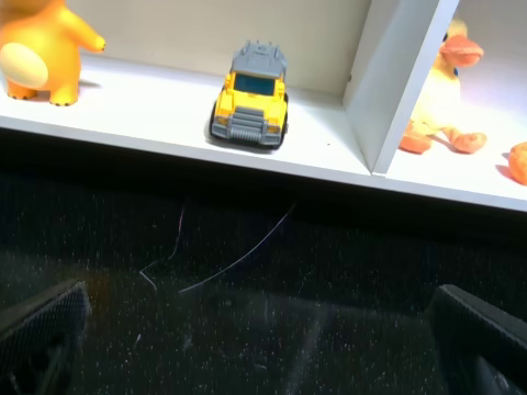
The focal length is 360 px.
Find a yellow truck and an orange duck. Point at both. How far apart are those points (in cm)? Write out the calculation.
Yellow truck: at (250, 93), depth ≈ 27.7 cm
Orange duck: at (42, 49), depth ≈ 28.4 cm
Gap across the image ≈ 17.1 cm
Depth gap = 28.4 − 27.7 = 0.7 cm
Total distance = √(gap across the image² + depth gap²) = √(17.1² + 0.7²) = 17.1 cm
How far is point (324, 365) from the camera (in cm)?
24.9
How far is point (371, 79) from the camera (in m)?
0.33
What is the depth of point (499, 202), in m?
0.28
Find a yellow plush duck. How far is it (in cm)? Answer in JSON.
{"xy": [441, 93], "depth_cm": 33.2}
